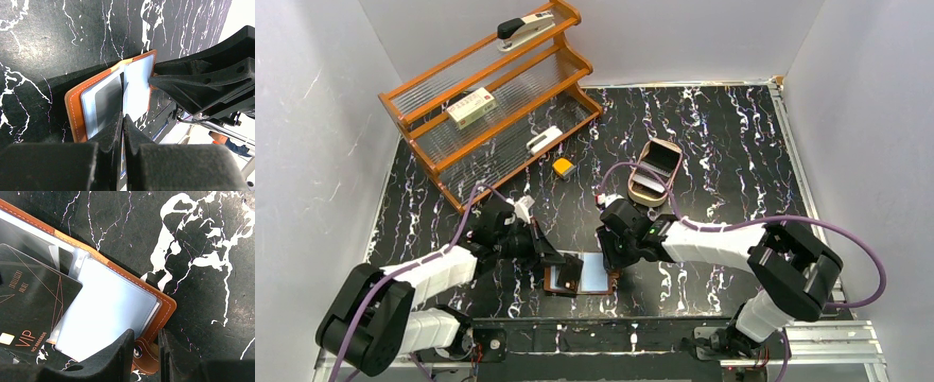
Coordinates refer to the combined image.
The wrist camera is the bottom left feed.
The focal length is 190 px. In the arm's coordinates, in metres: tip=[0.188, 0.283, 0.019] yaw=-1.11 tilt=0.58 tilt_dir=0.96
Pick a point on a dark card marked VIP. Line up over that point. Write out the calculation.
Dark card marked VIP: pixel (29, 313)
Going straight down, the gripper lands at: (146, 332)
Gap right in the picture ≈ -0.087 m
Gap up in the picture ≈ 0.014 m
Picture right, in the arm's axes = (cos(yaw), sin(yaw)) = (cos(-1.11), sin(-1.11)) = (0.445, -0.896)
Picture up, in the arm's axes = (-sin(yaw), cos(yaw)) = (0.896, 0.445)
Move = gap right × picture right + gap up × picture up = -0.087 × (0.445, -0.896) + 0.014 × (0.896, 0.445) = (-0.026, 0.084) m
Target = tip + move = (0.188, 0.283) + (-0.026, 0.084) = (0.162, 0.367) m
Distance to move = √((-0.026)² + 0.084²) = 0.088 m
Lined up before moving (within 0.02 m)? 0.088 ≥ 0.02, so no
